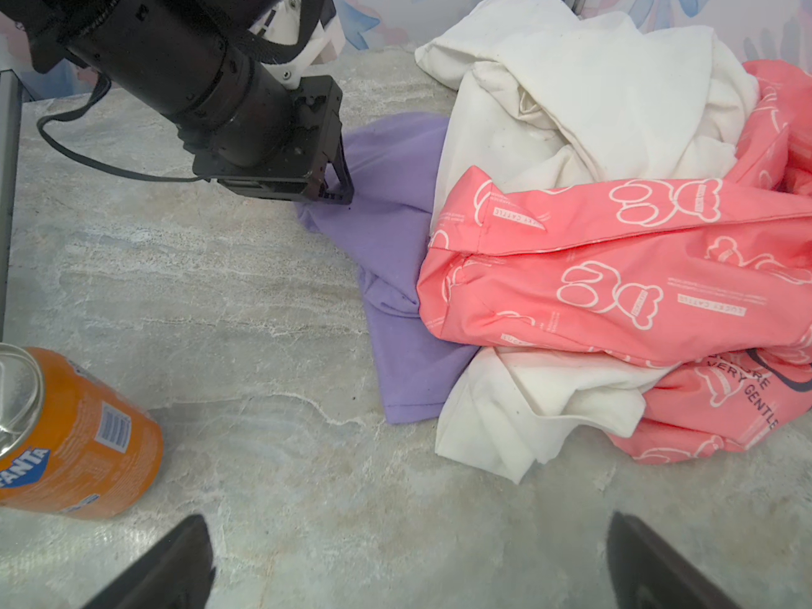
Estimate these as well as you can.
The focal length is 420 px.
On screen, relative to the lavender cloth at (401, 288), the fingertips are lower.
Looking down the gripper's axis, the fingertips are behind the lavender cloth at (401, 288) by 22.8 cm.
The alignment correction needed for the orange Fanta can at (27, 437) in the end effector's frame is 15.7 cm to the left and 3.9 cm down.
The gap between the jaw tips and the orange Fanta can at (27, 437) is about 17.7 cm.
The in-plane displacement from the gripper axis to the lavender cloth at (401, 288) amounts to 0.5 cm to the left and 5.0 cm down.
